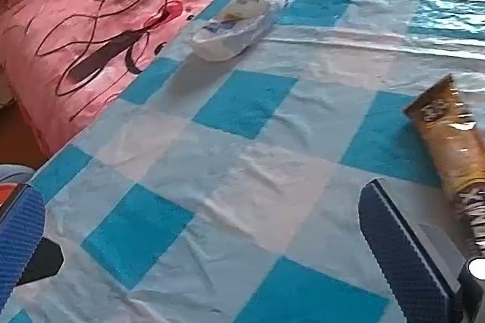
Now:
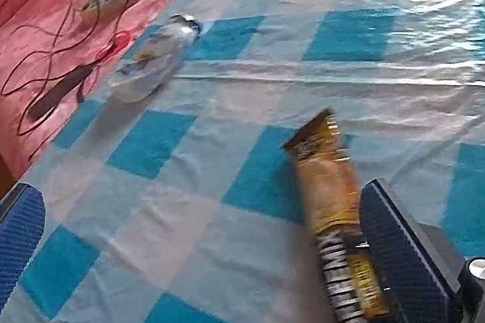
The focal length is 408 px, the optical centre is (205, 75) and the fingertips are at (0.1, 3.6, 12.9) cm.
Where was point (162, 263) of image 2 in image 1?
[274, 226]
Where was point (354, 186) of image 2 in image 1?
out of view
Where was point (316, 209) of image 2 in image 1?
[452, 169]
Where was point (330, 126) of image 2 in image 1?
[453, 92]
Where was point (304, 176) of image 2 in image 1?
[434, 137]
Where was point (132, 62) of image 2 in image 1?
[217, 21]
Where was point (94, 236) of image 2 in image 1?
[184, 197]
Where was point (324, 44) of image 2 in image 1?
[426, 20]
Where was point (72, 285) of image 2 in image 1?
[159, 250]
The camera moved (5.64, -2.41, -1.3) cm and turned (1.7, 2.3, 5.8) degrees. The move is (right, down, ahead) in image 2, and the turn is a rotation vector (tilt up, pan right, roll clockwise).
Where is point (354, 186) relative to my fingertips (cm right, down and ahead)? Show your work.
Same point in image 1: out of view, so can't triangulate
Depth: about 16.7 cm
Right of the camera: about 6.6 cm
Down from the camera: about 4.9 cm
From the fingertips = (right, down, depth) - fingertips = (6.6, 4.9, 16.7) - (0.1, 3.6, 12.9) = (6.5, 1.3, 3.8) cm
Is that point where the fingertips would close? no
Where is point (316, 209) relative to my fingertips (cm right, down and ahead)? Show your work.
Same point in image 1: (452, 169)
Lens distortion: too large to triangulate
Depth: about 16.6 cm
Right of the camera: about 4.8 cm
Down from the camera: about 5.9 cm
From the fingertips = (right, down, depth) - fingertips = (4.8, 5.9, 16.6) - (0.1, 3.6, 12.9) = (4.7, 2.3, 3.7) cm
Is that point where the fingertips would close? no
